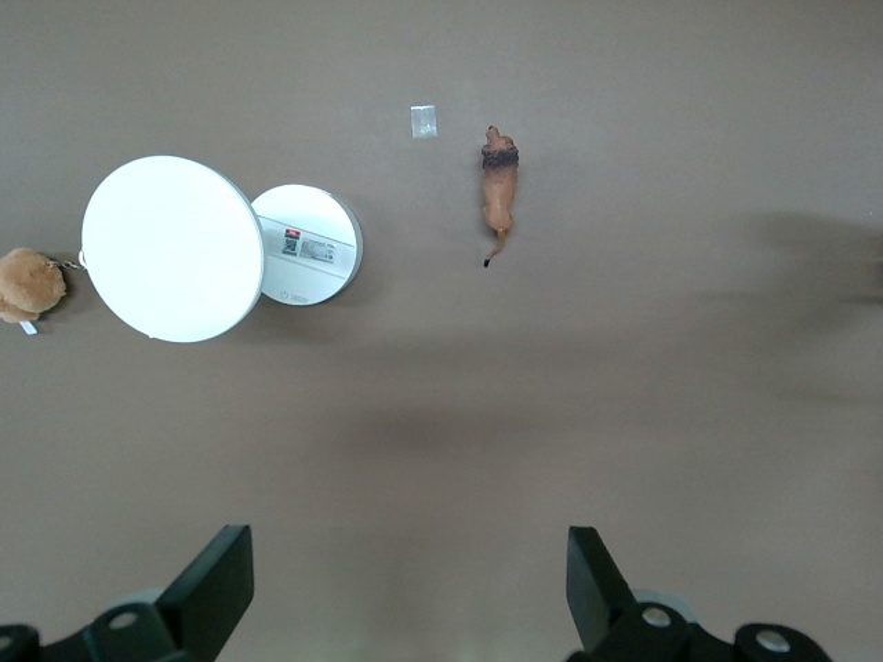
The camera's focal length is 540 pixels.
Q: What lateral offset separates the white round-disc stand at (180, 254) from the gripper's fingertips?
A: Left 0.158 metres.
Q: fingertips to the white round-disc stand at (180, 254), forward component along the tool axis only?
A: 0.181 metres.
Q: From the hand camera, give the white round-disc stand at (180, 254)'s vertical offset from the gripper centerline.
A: Up 0.099 metres.
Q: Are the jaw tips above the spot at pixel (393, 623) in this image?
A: Yes.
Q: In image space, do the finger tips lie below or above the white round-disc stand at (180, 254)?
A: Below.
